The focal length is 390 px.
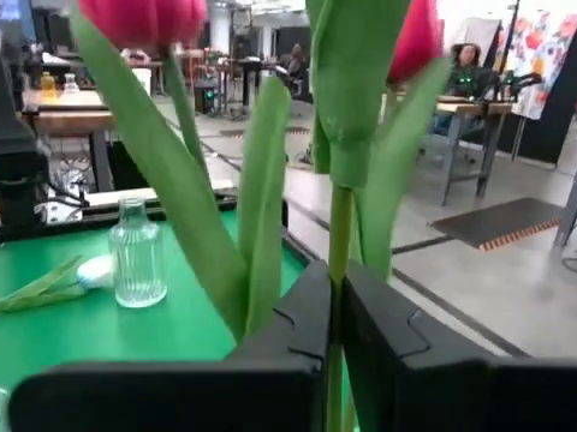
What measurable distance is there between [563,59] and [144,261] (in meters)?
4.93

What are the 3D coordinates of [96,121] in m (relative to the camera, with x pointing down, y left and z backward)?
(-0.415, 0.841, -1.703)

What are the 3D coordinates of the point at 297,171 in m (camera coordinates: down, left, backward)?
(-0.461, -0.092, -3.978)

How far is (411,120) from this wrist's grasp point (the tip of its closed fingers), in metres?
0.06

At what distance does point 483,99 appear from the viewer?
10.364ft

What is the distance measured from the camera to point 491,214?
3098 millimetres

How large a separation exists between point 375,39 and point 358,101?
0.042ft

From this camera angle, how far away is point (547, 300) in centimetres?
202.6

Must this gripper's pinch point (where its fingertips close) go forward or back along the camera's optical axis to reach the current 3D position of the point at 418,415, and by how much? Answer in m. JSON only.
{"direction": "back", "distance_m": 0.054}

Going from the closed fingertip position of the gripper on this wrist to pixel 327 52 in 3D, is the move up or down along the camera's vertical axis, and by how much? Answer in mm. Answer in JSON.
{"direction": "up", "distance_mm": 52}

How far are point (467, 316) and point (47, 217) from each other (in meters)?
1.82

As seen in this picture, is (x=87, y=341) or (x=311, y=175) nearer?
(x=87, y=341)

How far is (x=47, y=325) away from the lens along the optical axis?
0.43 m

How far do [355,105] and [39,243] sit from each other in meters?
0.65

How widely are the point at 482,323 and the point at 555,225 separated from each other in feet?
5.44

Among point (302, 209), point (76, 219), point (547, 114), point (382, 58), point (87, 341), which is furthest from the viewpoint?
point (547, 114)

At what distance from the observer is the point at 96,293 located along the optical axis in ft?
1.60

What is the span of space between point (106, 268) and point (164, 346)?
14.8 centimetres

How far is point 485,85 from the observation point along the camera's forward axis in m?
3.15

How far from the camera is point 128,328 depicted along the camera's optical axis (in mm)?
432

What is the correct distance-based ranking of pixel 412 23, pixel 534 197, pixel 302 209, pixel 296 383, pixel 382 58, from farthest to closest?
pixel 534 197
pixel 302 209
pixel 412 23
pixel 382 58
pixel 296 383

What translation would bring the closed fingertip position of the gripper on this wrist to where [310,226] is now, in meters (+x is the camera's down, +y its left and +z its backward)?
(0.051, -0.144, -2.615)

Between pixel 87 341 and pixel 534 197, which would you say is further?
pixel 534 197

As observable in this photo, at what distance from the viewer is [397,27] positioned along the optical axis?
81mm

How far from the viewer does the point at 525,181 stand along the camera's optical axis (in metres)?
3.93

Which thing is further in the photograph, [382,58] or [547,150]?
[547,150]

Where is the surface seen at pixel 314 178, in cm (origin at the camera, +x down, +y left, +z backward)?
(-36.9, -25.0, -378.9)
